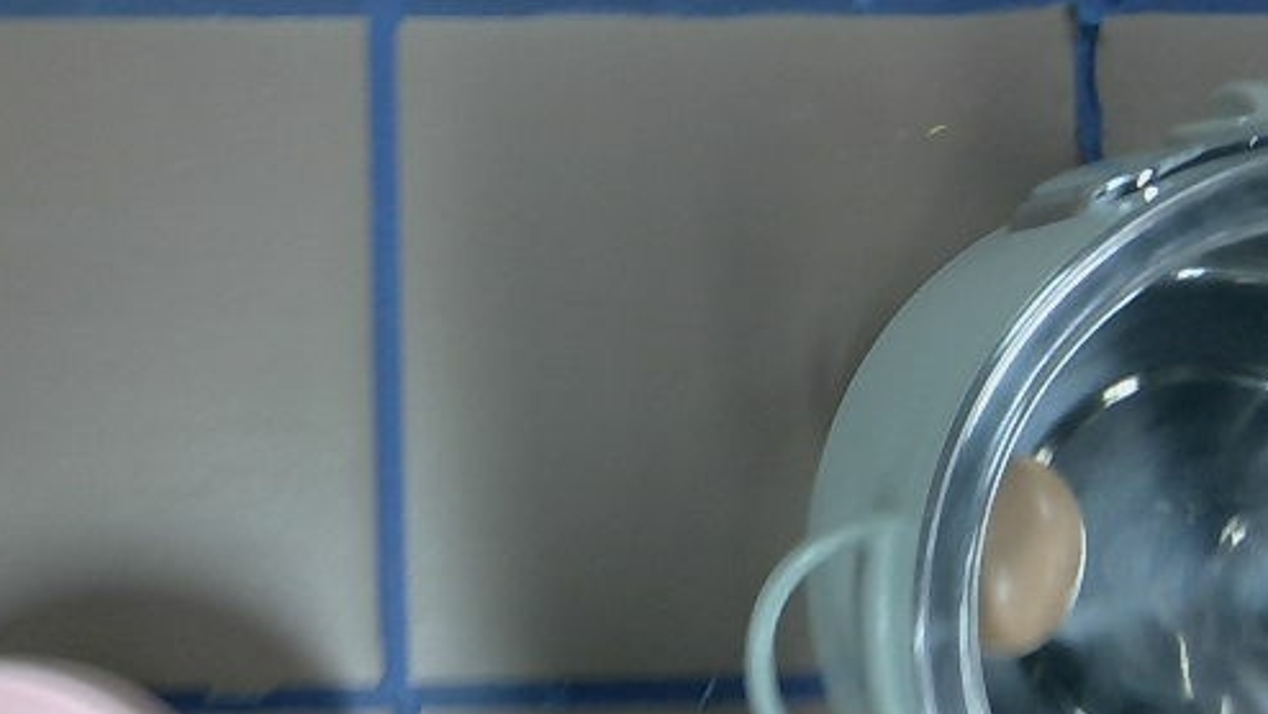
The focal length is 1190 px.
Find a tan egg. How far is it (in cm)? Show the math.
Position in the image: (1033, 548)
Edges: (1025, 653), (1040, 464)
Size in the image = sqrt((1040 - 1025)^2 + (653 - 464)^2) = 190 px
Real size: about 5.3 cm
Depth = focal length * real size / size in the image = 1190 * 5.3 / 190 = 33.2 cm
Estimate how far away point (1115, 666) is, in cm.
36.5
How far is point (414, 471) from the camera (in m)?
0.404
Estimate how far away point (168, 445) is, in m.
0.401
